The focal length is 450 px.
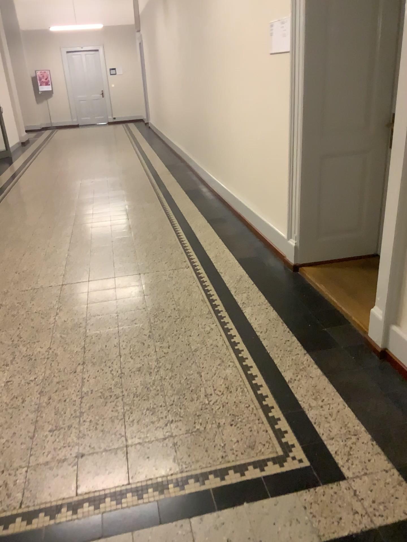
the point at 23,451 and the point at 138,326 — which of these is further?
the point at 138,326

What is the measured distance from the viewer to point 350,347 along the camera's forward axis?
2488 millimetres

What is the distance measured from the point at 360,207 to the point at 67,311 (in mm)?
2242

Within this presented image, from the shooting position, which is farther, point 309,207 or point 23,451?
point 309,207

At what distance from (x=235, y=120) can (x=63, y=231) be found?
2098 mm

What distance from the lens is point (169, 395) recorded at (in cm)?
220

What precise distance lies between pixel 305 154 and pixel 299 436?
1902 mm

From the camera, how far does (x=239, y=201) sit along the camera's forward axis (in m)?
4.72

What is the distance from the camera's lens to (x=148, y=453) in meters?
1.87

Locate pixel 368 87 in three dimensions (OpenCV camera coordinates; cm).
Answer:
(111, -119, 301)

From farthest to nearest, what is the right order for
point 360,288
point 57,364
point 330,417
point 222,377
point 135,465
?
point 360,288
point 57,364
point 222,377
point 330,417
point 135,465

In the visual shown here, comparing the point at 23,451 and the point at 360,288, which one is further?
the point at 360,288

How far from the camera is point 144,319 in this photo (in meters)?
2.92

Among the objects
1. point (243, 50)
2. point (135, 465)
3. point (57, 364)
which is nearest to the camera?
point (135, 465)

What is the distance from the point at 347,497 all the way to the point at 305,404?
0.50 meters

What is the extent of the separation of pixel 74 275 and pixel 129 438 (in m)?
1.96

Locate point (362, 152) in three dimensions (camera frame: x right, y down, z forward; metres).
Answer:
(1.13, -0.80, 3.17)

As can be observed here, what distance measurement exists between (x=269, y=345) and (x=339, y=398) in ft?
1.79

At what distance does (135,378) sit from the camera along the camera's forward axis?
234 centimetres

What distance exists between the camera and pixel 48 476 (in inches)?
70.4

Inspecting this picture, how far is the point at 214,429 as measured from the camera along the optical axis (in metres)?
1.98

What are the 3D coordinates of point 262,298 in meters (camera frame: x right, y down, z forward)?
(0.41, 0.23, 3.09)

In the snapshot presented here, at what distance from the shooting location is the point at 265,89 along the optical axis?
140 inches
